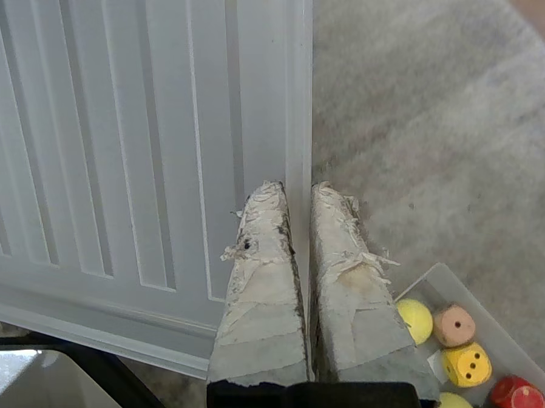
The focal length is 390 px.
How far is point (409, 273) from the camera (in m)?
0.602
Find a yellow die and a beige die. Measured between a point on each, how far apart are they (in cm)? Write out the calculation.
Yellow die: at (467, 364), depth ≈ 51.7 cm
Beige die: at (454, 325), depth ≈ 52.9 cm
Offset in the image plane ≈ 5.1 cm
Depth offset = 52.9 - 51.7 = 1.2 cm
Total distance = √(offset in the image plane² + depth offset²) = √(5.1² + 1.2²) = 5.2 cm
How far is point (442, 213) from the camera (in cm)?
62.0
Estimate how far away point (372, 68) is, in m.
0.686
